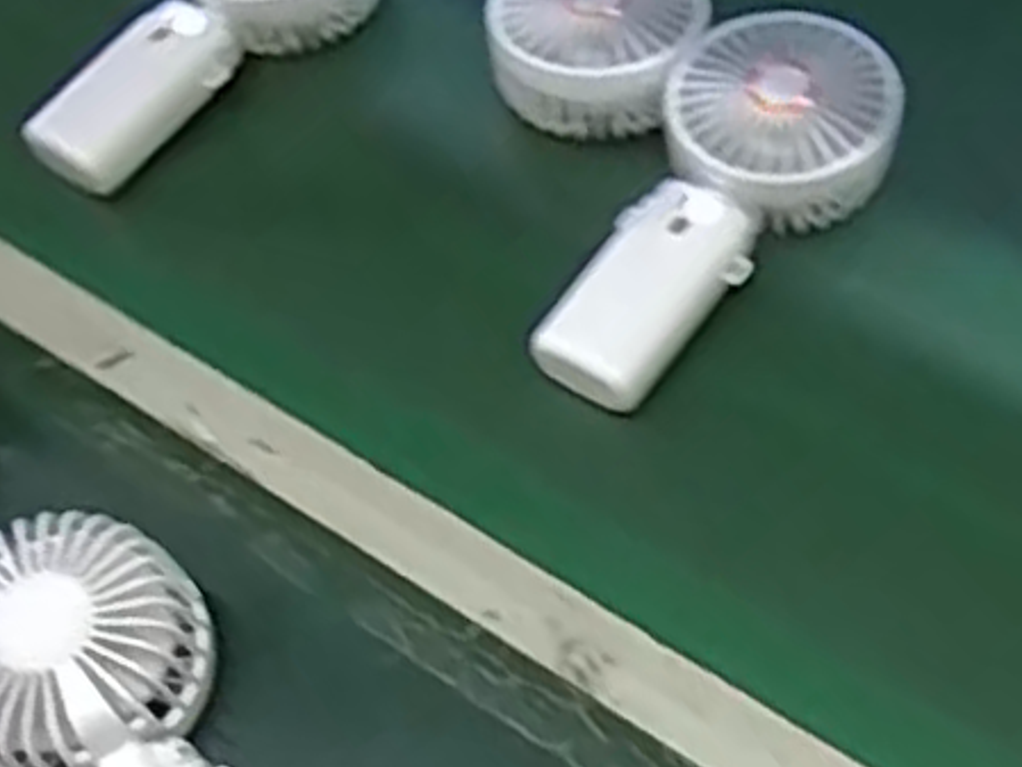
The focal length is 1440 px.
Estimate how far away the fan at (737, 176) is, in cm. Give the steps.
Endpoints: (835, 17), (624, 414)
Real span ≈ 17.3 cm
Apparent span = sqrt((835 - 624)^2 + (414 - 17)^2) = 450 px
Depth = focal length * real span / apparent span = 1440 * 17.3 / 450 = 55.4 cm
